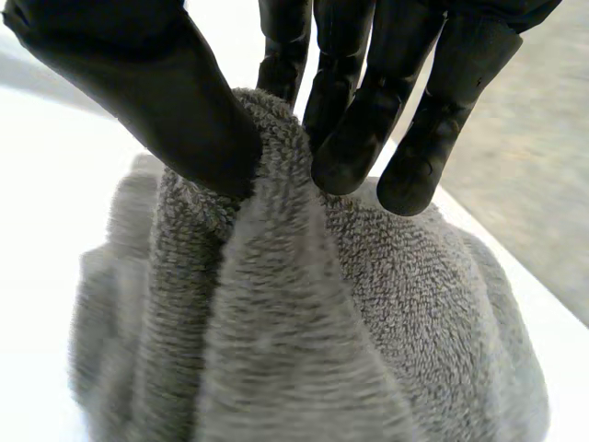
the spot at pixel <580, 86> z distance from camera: 54 centimetres
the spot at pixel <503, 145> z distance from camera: 61 centimetres
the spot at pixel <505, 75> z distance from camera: 62 centimetres
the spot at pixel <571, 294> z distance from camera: 53 centimetres
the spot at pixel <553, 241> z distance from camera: 55 centimetres
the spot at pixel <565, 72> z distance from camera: 55 centimetres
